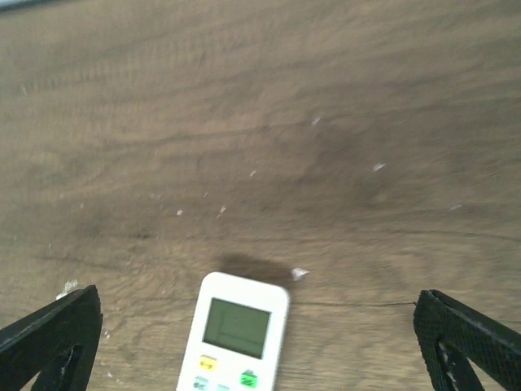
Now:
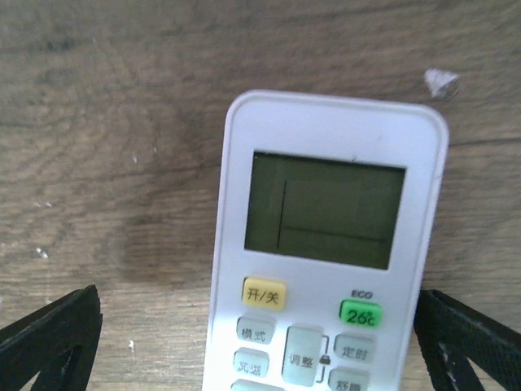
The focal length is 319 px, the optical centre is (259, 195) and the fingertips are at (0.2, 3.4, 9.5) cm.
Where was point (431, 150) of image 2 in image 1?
[282, 305]
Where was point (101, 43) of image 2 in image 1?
[160, 238]
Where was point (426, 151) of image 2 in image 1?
[280, 306]
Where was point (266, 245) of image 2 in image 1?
[212, 341]
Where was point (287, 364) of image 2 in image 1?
out of view
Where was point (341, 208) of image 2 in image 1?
[244, 327]
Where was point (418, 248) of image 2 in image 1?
[275, 350]
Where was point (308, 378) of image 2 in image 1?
out of view
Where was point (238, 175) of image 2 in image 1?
[204, 307]
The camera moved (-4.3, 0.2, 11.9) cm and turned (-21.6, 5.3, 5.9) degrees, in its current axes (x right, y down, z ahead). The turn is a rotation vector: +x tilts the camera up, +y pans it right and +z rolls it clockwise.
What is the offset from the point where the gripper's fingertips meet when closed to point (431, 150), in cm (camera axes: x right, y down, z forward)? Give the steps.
In image 1: (282, 305)
Lens distortion: small
Corrected for the turn = (282, 305) rotated by (21.6, -5.3, -5.9) degrees = (256, 179)
Parallax in x = 256 - 431 = -175 px
Pixels from centre = 256 - 259 = -3 px
Depth = (focal length · move right - pixels from centre · move ahead) / parallax = (319 · (-4.3) - (-3) · 11.9) / (-175) = (-1371.7 - (-35.7)) / (-175) = -1336 / (-175) = 7.6 cm
Right of the camera = (x - centre x) · depth / focal length = (431 - 259) · 7.6 / 319 = 4.1 cm
Down from the camera = (y - centre y) · depth / focal length = (150 - 195) · 7.6 / 319 = -1.1 cm
Offset = (right, down, depth) - fingertips = (4.1, -1.1, 7.6) - (0.2, 3.4, 9.5) = (3.9, -4.5, -1.9) cm
Between the fingers? no
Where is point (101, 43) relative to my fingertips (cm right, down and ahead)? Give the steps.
In image 1: (160, 238)
Lens distortion: small
Corrected for the turn = (160, 238) rotated by (21.6, -5.3, -5.9) degrees = (123, 128)
Parallax in y = 128 - 43 = 85 px
Pixels from centre = 128 - 195 = -67 px
Depth = (focal length · move down - pixels from centre · move ahead) / parallax = (319 · 0.2 - (-67) · 11.9) / 85 = (63.8 - (-797.3)) / 85 = 861.1 / 85 = 10.1 cm
Right of the camera = (x - centre x) · depth / focal length = (101 - 259) · 10.1 / 319 = -5.0 cm
Down from the camera = (y - centre y) · depth / focal length = (43 - 195) · 10.1 / 319 = -4.8 cm
Offset = (right, down, depth) - fingertips = (-5.0, -4.8, 10.1) - (0.2, 3.4, 9.5) = (-5.2, -8.2, 0.6) cm
Between the fingers? no
